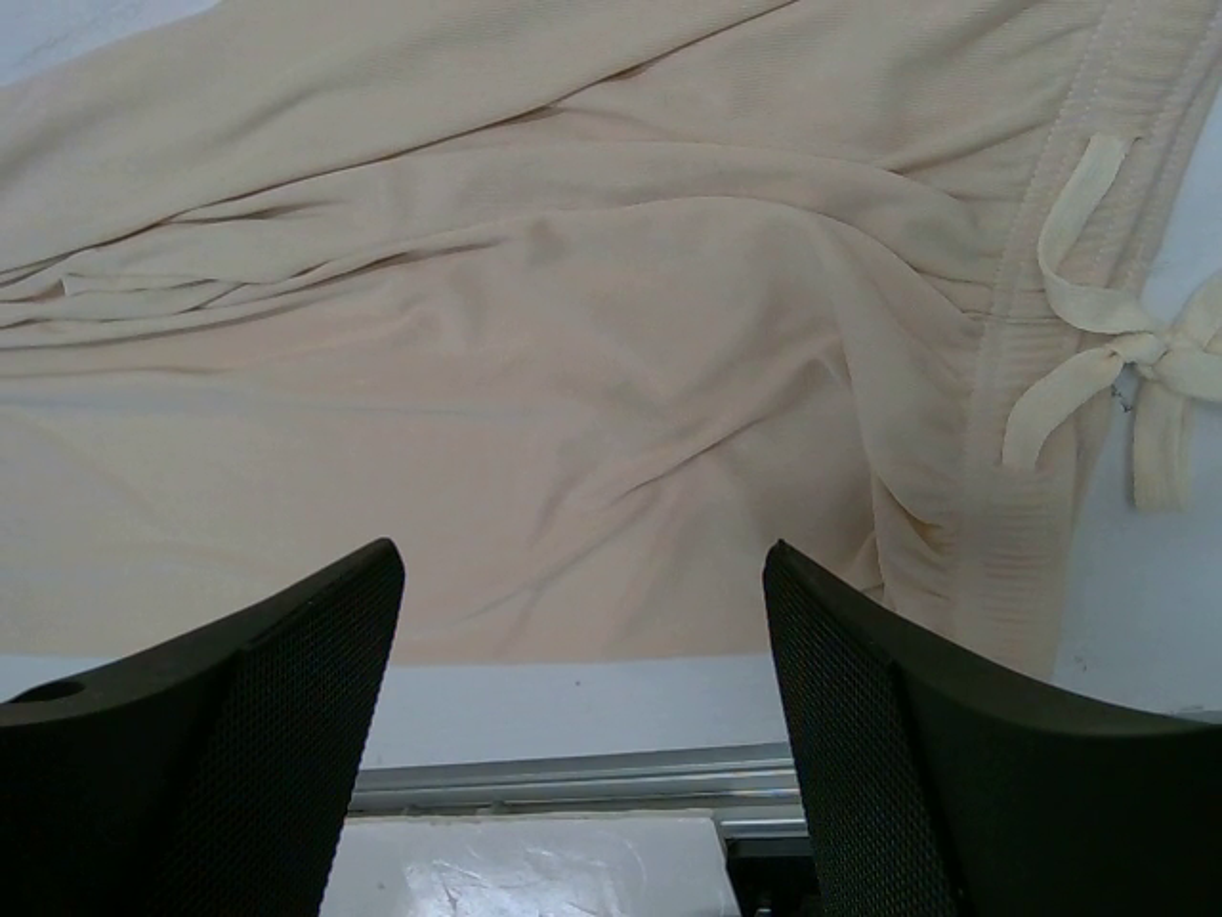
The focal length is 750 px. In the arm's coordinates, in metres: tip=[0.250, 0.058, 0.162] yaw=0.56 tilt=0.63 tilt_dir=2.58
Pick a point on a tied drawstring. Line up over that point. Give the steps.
Tied drawstring: at (1173, 362)
Spot straight below the gripper: (719, 392)
Error right in the image ≈ 0.148 m
Error up in the image ≈ 0.021 m
Image right, in the arm's axes = (cos(yaw), sin(yaw)) = (cos(0.56), sin(0.56)) = (0.847, 0.531)
Image up, in the arm's axes = (-sin(yaw), cos(yaw)) = (-0.531, 0.847)
Move = error right * image right + error up * image up = 0.148 * (0.847, 0.531) + 0.021 * (-0.531, 0.847) = (0.114, 0.096) m
Goal = tip + move = (0.250, 0.058) + (0.114, 0.096) = (0.364, 0.154) m
Distance to move = sqrt(0.114^2 + 0.096^2) = 0.149 m
Lined up already (within 0.02 m)? 0.149 >= 0.02, so no
